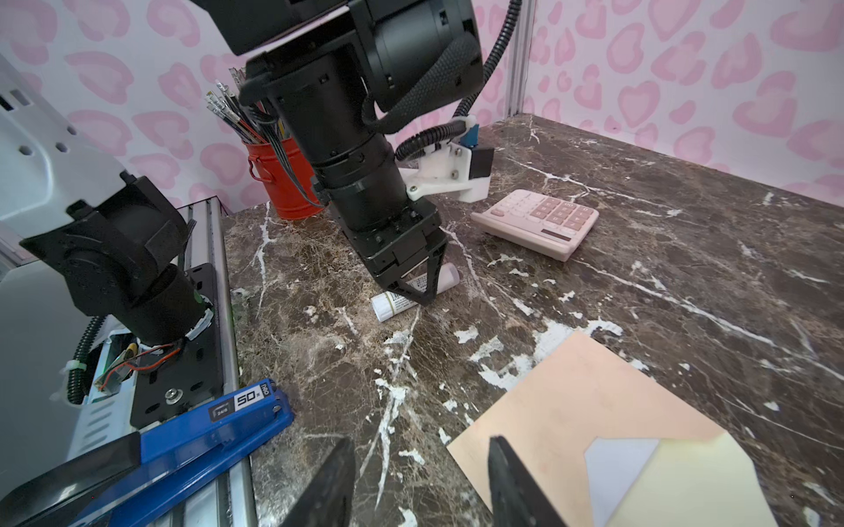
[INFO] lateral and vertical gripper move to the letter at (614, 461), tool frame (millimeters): right: 135, down: 116
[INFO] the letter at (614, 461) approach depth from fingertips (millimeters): 60
